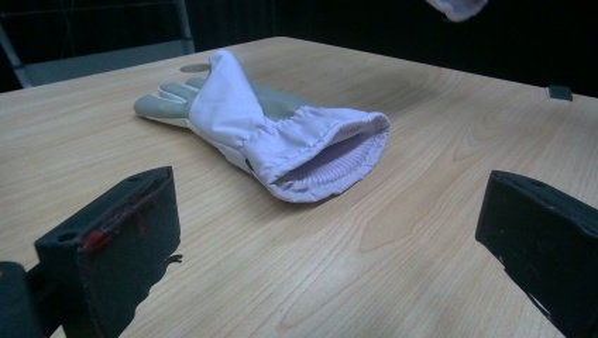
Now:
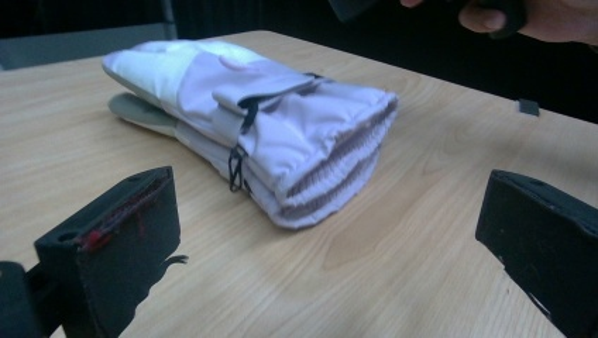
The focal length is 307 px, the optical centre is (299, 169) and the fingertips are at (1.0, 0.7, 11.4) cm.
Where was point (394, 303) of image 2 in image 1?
[426, 295]
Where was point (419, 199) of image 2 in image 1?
[453, 183]
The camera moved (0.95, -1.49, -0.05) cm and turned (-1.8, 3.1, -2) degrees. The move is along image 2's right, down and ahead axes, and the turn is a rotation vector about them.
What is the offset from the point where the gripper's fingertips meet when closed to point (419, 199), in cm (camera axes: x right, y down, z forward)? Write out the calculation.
In image 1: (453, 183)
Lens distortion: small
Corrected for the turn = (453, 183) rotated by (1.8, -3.1, 2) degrees = (432, 178)
Shift in y = 178 − 199 = -21 px
Pixels from centre = 178 − 169 = 9 px
Depth = (focal length × move down − pixels from centre × move ahead) / shift = (307 × (-1.49) − 9 × (-0.05)) / (-21) = (-457.43 − (-0.45)) / (-21) = -456.98 / (-21) = 21.8 cm
Right of the camera = (x − centre x) × depth / focal length = (419 − 299) × 21.8 / 307 = 8.5 cm
Down from the camera = (y − centre y) × depth / focal length = (199 − 169) × 21.8 / 307 = 2.1 cm
From the fingertips = (right, down, depth) − fingertips = (8.5, 2.1, 21.8) − (1.0, 0.7, 11.4) = (7.5, 1.4, 10.4) cm
Would the fingertips close on that exact spot? no
